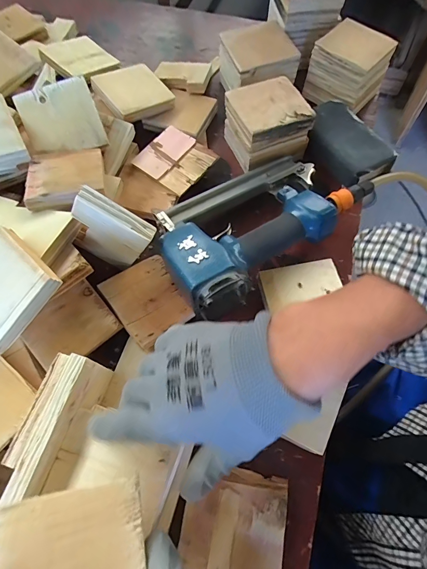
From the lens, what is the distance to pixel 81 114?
1.342 ft

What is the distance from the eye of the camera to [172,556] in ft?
0.666

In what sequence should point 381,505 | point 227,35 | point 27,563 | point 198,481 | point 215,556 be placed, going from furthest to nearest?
point 227,35 → point 381,505 → point 215,556 → point 198,481 → point 27,563

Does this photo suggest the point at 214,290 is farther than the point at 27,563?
Yes

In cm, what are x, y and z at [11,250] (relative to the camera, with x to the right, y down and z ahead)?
(-18.6, -3.1, 30.2)

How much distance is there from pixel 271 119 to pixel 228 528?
448 millimetres

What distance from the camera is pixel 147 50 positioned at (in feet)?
1.906

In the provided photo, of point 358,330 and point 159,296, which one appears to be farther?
point 159,296

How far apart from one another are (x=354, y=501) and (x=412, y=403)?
139 millimetres

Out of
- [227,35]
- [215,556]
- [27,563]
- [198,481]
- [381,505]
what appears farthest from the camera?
[227,35]

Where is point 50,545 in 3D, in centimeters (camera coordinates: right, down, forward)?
(-9.3, 15.0, 18.8)

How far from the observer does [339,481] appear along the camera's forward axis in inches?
15.94

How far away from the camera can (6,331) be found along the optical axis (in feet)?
0.939

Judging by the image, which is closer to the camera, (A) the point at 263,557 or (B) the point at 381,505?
(A) the point at 263,557

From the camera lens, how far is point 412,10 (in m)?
1.179

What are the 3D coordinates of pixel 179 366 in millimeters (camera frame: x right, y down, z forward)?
(-23, 56, 221)

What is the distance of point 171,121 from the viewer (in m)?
0.492

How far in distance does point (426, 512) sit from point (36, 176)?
534 mm

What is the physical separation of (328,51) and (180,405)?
20.06 inches

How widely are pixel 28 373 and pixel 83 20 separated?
631mm

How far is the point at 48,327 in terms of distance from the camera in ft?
1.108

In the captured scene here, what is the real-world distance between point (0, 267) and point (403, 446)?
0.452 m

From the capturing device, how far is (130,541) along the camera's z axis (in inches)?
7.83
